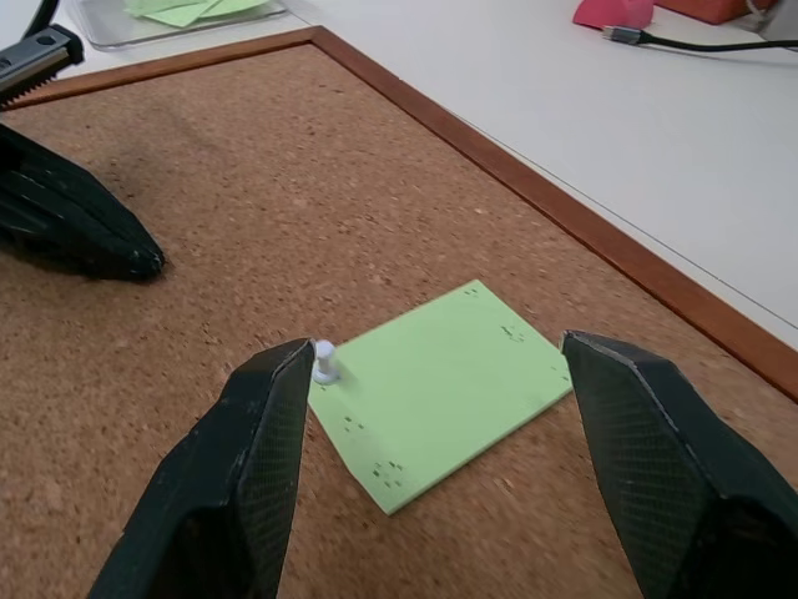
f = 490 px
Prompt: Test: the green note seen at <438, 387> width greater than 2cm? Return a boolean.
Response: true

